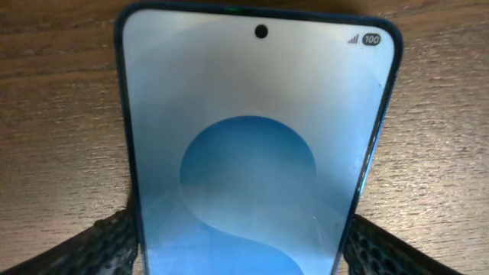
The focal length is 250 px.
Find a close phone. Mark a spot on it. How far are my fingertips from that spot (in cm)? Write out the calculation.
Where the fingertips would meet: pixel (242, 225), depth ~ 9.5 cm
Close phone: pixel (257, 85), depth ~ 6.8 cm
Forward = object depth - fingertip depth = 6.8 - 9.5 = -2.7 cm
Right of the fingertips ~ 0.4 cm
Down from the fingertips ~ -4.8 cm
Straight-line distance = sqrt(forward**2 + right**2 + down**2) = sqrt((-2.7)**2 + 0.4**2 + (-4.8)**2) = 5.5 cm
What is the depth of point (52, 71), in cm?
7.7
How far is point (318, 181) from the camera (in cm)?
8.0
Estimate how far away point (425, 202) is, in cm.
9.7
